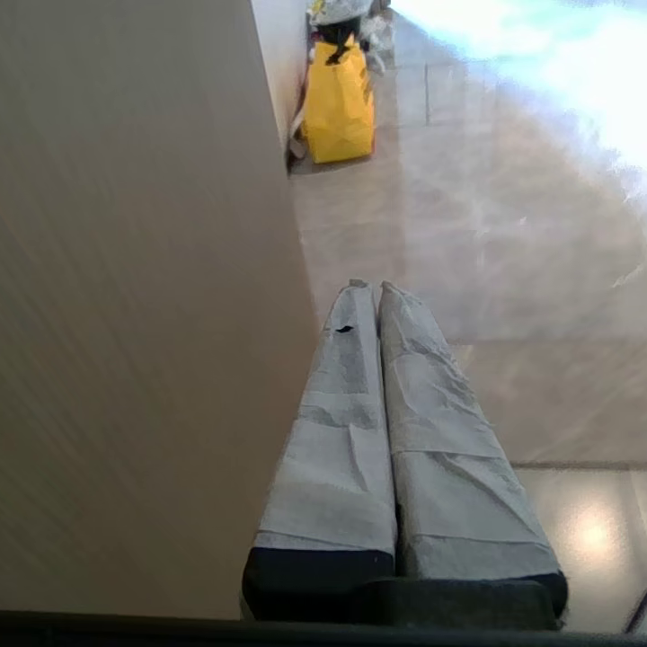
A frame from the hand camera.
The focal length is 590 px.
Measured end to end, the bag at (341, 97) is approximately 0.30 meters.
